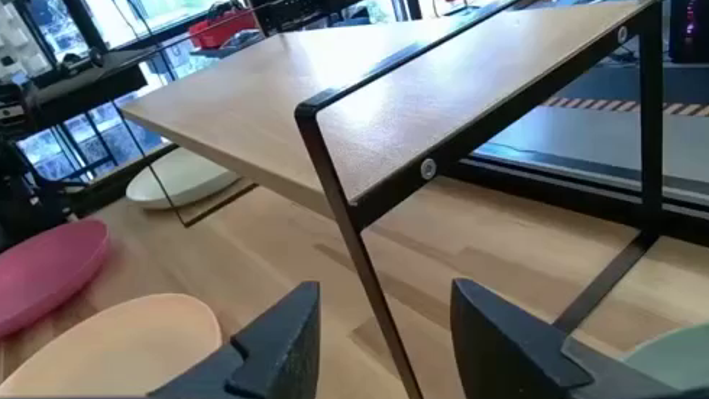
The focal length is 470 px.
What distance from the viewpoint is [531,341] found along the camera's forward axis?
0.239ft

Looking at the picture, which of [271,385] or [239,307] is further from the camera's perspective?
[239,307]

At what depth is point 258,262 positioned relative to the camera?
42.2cm

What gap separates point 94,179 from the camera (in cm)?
74.2

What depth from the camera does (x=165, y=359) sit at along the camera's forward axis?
0.34m

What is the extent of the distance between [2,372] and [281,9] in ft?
7.50

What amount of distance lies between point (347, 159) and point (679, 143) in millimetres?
2178

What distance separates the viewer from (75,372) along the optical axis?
0.36 meters

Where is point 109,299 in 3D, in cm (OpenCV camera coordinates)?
(-23.8, 9.7, 44.1)

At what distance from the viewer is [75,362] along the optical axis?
36.8 cm

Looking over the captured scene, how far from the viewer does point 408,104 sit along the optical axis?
213 mm

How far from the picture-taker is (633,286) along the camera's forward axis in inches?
10.90

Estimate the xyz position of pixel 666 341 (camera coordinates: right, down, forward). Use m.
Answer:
(0.146, 0.067, 0.219)

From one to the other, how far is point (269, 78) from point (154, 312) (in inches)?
8.70

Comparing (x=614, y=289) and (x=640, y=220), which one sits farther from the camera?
(x=640, y=220)

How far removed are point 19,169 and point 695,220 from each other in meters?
0.74

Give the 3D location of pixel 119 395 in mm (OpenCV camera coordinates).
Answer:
(-168, 140, 322)

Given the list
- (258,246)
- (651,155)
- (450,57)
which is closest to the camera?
(450,57)

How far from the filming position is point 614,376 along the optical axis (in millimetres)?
62

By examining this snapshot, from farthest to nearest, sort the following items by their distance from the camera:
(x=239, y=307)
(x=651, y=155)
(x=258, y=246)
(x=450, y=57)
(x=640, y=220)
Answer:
(x=258, y=246) → (x=239, y=307) → (x=640, y=220) → (x=651, y=155) → (x=450, y=57)

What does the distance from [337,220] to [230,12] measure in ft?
8.71

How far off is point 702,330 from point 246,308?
0.954 feet

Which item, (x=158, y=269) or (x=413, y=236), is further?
(x=158, y=269)
